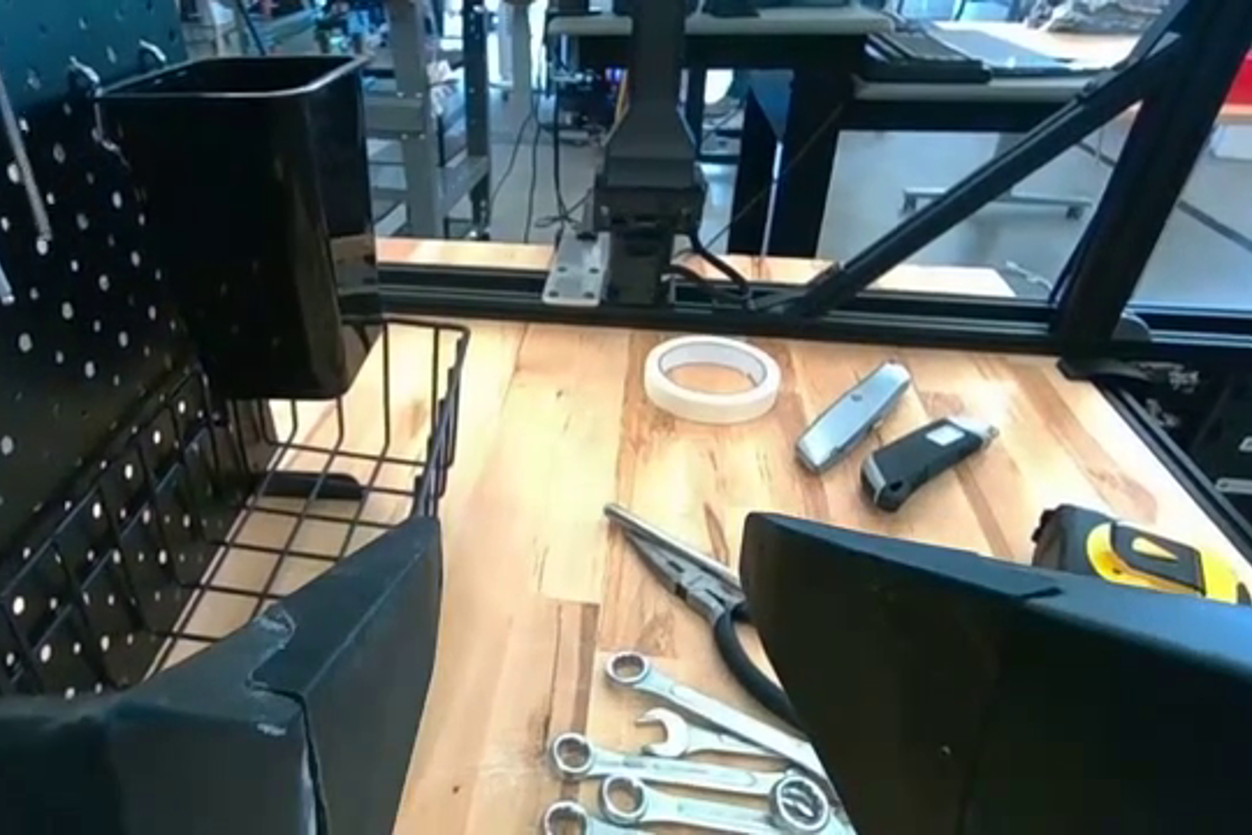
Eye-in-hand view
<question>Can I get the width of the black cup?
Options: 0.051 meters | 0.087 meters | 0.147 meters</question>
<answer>0.087 meters</answer>
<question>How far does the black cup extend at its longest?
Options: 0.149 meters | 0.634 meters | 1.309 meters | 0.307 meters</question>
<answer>0.149 meters</answer>
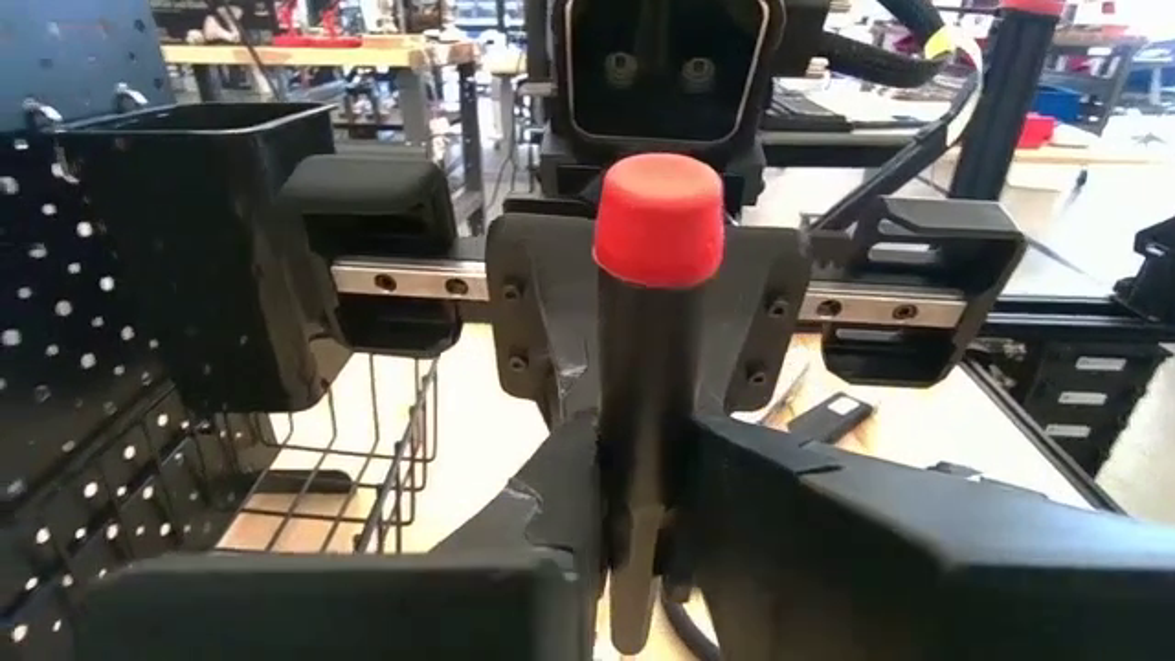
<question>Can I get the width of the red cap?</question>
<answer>0.016 meters</answer>
